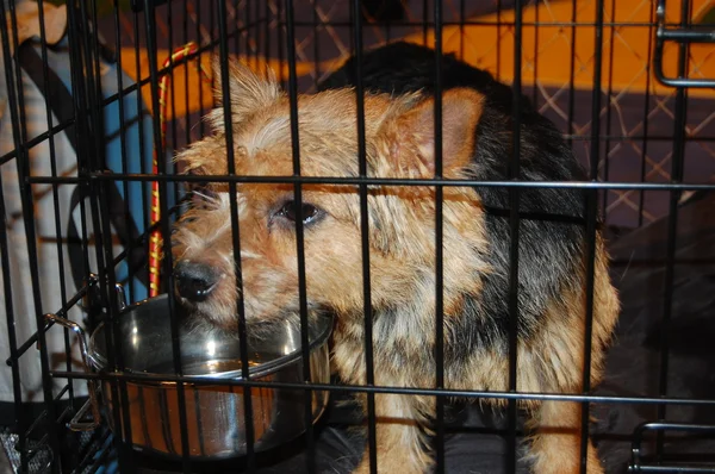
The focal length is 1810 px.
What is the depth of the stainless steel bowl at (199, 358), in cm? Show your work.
Opposite edges: (45, 317), (328, 338)
True size: about 15.7 cm
Size in pixels = sqrt((328 - 45)^2 + (338 - 317)^2) = 284 px
Distance = focal length * true size / size in pixels = 1810 * 15.7 / 284 = 100.1 cm
